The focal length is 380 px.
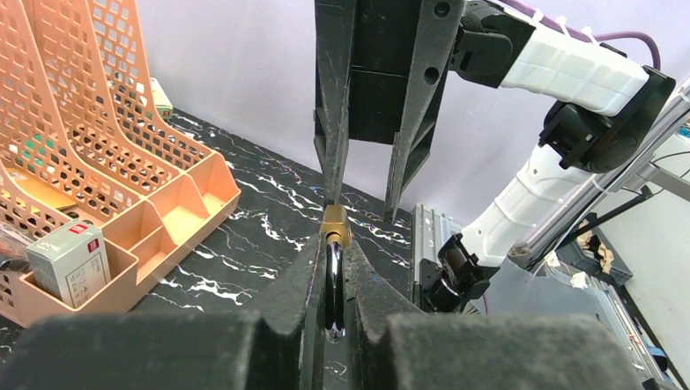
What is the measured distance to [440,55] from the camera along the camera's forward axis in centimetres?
20.0

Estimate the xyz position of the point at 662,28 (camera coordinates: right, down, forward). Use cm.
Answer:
(54.6, -28.7, 65.9)

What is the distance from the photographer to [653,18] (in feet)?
2.144

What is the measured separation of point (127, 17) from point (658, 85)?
676 millimetres

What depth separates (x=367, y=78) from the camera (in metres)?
0.232

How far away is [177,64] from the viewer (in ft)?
2.692

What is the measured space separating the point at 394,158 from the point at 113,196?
46.0cm

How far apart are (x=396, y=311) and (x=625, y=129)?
471 millimetres

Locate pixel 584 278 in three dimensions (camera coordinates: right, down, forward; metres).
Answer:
(0.597, 0.208, 0.945)

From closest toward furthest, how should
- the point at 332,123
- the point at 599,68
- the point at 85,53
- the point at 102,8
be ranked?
the point at 332,123 < the point at 599,68 < the point at 85,53 < the point at 102,8

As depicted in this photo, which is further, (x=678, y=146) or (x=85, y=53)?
(x=678, y=146)

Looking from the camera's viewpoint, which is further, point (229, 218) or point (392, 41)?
point (229, 218)

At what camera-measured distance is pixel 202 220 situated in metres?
0.586

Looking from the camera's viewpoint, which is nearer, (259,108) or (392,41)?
(392,41)

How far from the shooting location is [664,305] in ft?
7.494

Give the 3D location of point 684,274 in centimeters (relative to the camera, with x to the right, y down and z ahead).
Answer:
(201.2, 47.0, 225.1)

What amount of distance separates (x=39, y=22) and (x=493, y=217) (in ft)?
2.242

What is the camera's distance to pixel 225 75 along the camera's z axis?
81.6 centimetres

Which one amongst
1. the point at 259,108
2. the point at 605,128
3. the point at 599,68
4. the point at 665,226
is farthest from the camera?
the point at 665,226

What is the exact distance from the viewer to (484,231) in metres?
0.575

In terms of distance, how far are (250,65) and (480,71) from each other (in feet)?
1.962

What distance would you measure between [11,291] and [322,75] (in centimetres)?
39.7

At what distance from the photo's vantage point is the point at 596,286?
965mm
